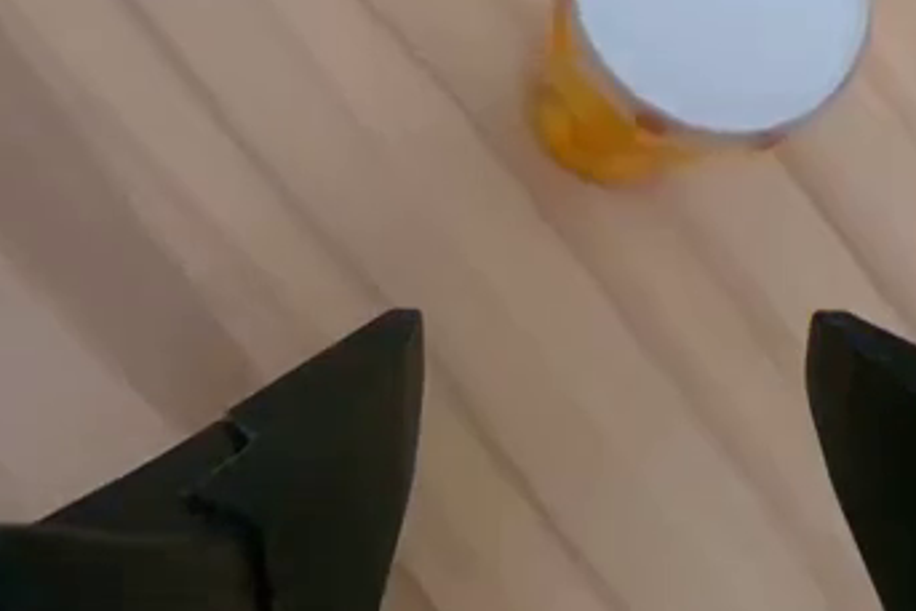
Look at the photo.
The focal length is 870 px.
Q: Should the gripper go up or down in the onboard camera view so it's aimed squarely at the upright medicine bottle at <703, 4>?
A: up
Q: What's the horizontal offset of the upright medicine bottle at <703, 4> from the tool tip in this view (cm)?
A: 1.2 centimeters to the right
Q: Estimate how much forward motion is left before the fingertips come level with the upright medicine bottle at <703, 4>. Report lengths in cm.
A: 3.1 centimeters
